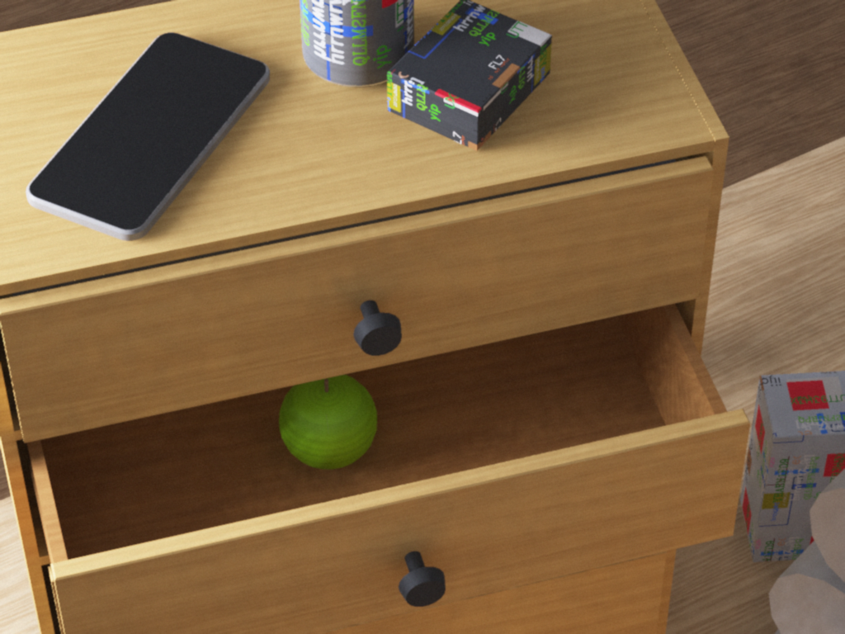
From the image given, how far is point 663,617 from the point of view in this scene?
1.71 m

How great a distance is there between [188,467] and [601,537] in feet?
0.88

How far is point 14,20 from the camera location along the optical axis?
3.67 meters

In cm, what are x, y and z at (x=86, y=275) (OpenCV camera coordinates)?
(-18.3, -2.3, 129.7)

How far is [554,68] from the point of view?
1401mm

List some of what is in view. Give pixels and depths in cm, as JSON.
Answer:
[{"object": "box", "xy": [469, 73], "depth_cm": 135.1}]

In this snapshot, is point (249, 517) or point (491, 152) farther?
point (249, 517)

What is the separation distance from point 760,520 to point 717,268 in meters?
0.33

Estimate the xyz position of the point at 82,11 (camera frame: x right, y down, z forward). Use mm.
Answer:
(-526, -471, 3679)

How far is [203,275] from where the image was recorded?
1.30 m

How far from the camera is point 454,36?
137.3 cm

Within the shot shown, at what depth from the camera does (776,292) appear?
211.8cm

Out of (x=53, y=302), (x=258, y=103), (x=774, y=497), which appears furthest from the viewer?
(x=774, y=497)

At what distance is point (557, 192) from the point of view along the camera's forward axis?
4.413 feet

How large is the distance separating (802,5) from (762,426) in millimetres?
1955

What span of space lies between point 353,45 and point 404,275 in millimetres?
135

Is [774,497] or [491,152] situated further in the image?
[774,497]

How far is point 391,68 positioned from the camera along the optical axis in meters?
1.38
